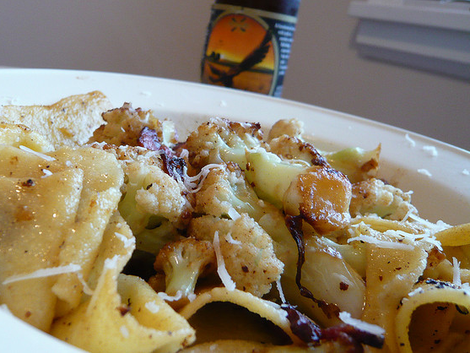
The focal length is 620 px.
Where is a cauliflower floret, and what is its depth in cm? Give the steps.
Position in the image: (301, 189)
Edge pixels: (247, 162), (349, 214)
Apparent size = √((349 − 247)² + (214 − 162)²) = 114 px
Actual size ≈ 4.2 cm
Distance from the camera = focal length × actual size ÷ apparent size = 620 × 4.2 ÷ 114 = 22.8 cm
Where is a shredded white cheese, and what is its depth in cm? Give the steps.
Position in the image: (43, 273)
Edge pixels: (2, 281), (79, 266)
Apparent size = √((79 − 2)² + (281 − 266)²) = 78 px
Actual size ≈ 2.3 cm
Distance from the camera = focal length × actual size ÷ apparent size = 620 × 2.3 ÷ 78 = 18.3 cm
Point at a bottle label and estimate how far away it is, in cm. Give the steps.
Position in the image: (247, 49)
Edge pixels: (204, 48), (289, 50)
Apparent size = √((289 − 204)² + (50 − 48)²) = 85 px
Actual size ≈ 6.1 cm
Distance from the camera = focal length × actual size ÷ apparent size = 620 × 6.1 ÷ 85 = 44.5 cm
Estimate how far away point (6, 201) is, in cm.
19.4
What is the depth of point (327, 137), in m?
0.380
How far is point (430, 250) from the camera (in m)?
0.225
